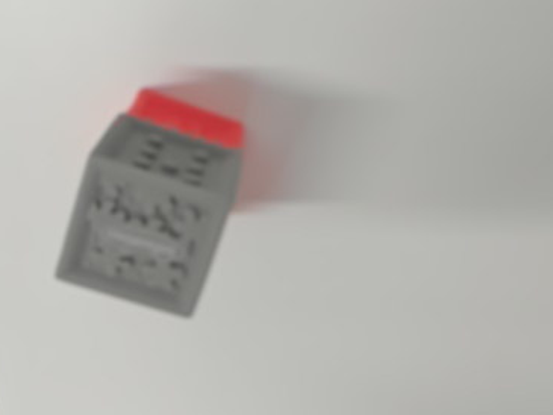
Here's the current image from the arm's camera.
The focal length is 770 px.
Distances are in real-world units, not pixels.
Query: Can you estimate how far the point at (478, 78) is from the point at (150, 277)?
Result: roughly 0.187 m
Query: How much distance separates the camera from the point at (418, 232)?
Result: Depth: 0.405 m.
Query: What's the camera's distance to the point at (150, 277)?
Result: Roughly 0.302 m from the viewpoint.
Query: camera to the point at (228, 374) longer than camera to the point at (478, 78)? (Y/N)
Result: Y
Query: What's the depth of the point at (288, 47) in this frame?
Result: The depth is 0.368 m.
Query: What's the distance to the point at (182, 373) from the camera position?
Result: The camera is 0.443 m from the point at (182, 373).
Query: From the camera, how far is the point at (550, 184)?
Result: That's 0.392 m.
